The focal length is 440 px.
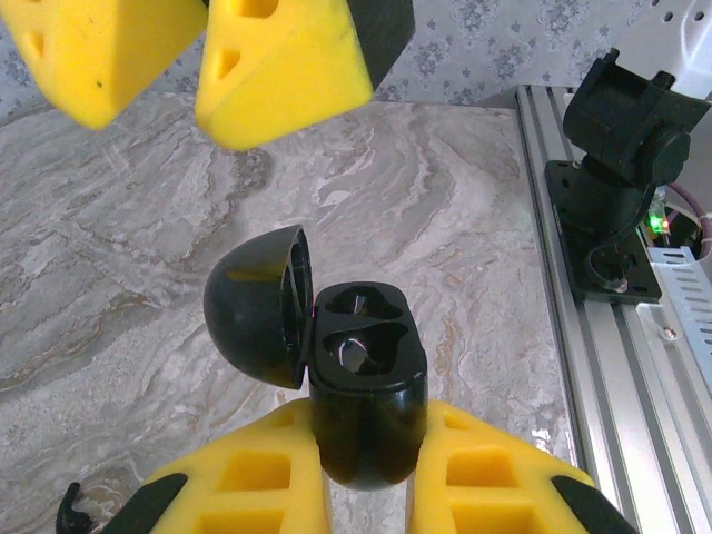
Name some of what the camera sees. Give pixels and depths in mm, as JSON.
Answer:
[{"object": "charging case", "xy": [362, 389], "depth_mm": 64}, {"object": "domed lid", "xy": [254, 306], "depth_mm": 68}, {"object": "aluminium rail", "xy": [623, 367], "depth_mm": 321}]

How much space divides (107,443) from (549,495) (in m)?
0.32

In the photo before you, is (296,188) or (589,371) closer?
(589,371)

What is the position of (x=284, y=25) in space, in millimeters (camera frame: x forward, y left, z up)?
(82, 15, 46)

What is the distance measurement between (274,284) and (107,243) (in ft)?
1.41

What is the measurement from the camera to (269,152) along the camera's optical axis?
1.752ft

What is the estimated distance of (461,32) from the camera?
611 millimetres

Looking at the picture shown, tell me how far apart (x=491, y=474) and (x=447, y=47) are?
66.8 centimetres

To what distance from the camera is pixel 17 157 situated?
0.54 m

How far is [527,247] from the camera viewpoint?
411mm

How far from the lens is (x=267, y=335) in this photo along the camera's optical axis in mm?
66

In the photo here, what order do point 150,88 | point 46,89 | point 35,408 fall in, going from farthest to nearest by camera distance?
point 150,88 → point 35,408 → point 46,89

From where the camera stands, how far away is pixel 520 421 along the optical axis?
0.29 metres

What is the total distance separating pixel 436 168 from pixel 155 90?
49.2 centimetres

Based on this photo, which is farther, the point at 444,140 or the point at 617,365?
the point at 444,140

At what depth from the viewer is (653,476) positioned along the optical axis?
0.27 metres

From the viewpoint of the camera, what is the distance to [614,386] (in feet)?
1.02

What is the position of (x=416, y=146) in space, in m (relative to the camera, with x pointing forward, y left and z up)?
(0.538, -0.068, 0.150)
